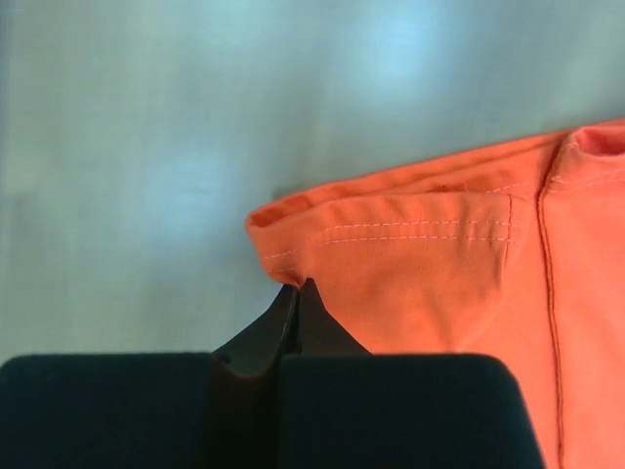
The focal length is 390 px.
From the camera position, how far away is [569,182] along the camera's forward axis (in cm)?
14.5

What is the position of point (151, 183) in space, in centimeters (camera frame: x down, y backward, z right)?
(-2.1, -14.8, -6.3)

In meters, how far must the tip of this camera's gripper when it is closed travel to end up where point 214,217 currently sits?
0.044

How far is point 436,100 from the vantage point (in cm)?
13.9

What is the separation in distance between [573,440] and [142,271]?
213mm

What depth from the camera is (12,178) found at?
0.481 feet

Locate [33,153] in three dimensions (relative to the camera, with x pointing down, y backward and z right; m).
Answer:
(-0.031, -0.144, -0.106)

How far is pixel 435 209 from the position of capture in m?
0.149

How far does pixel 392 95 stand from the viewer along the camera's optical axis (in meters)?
0.139

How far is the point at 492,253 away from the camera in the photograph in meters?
0.154

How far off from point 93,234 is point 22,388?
0.139m

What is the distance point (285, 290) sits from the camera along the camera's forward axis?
132 mm

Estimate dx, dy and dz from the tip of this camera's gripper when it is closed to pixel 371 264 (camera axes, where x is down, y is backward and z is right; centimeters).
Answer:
(-0.8, -0.7, 2.8)

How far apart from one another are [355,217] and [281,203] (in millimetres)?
29

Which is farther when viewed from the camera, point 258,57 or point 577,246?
point 577,246

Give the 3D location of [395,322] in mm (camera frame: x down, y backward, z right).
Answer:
(36, -163, 34)

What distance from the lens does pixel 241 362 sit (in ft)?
0.242

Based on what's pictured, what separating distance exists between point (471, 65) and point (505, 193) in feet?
0.161

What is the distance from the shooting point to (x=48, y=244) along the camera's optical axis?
156 millimetres

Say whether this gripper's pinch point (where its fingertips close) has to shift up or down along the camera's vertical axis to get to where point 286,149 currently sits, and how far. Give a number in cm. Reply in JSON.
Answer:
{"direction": "up", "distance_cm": 5.2}

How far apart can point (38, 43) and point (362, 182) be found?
0.404ft

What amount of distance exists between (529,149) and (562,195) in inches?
0.90

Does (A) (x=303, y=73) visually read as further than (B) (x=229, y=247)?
No

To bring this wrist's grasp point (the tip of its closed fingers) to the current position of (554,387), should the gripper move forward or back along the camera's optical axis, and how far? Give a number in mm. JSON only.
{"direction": "forward", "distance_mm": 27}

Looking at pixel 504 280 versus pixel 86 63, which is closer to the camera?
pixel 86 63
